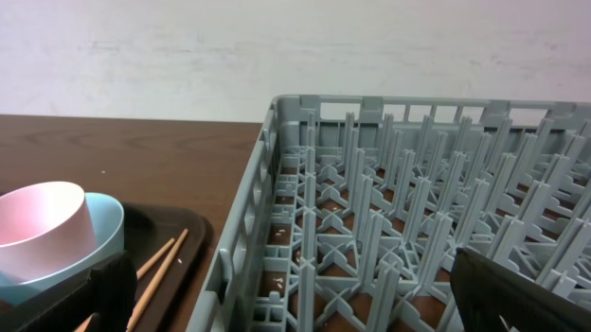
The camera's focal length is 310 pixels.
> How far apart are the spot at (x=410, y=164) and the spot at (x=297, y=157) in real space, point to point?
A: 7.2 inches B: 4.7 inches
A: 7.2 inches
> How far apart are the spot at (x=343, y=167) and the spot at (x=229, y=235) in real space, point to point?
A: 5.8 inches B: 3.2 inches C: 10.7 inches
C: 10.7 inches
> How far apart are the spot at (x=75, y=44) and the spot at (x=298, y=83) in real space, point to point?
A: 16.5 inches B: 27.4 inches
A: 16.5 inches
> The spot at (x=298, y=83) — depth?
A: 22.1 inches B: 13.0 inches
A: 22.1 inches
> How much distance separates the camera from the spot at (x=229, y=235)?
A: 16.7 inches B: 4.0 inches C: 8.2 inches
C: 8.2 inches
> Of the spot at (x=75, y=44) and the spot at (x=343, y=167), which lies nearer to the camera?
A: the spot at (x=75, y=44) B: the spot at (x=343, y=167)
B: the spot at (x=343, y=167)
